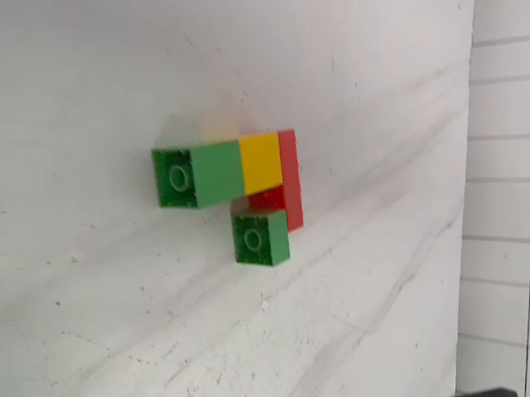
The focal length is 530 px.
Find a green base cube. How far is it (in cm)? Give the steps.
Location: (197, 175)
Opposite edges: (156, 180), (242, 171)
Size in the image = sqrt((242 - 156)^2 + (180 - 171)^2) = 86 px
Real size ≈ 4.9 cm
Distance = focal length * real size / size in the image = 530 * 4.9 / 86 = 30.2 cm
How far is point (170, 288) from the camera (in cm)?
31.3
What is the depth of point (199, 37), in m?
0.326
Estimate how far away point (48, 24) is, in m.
0.245
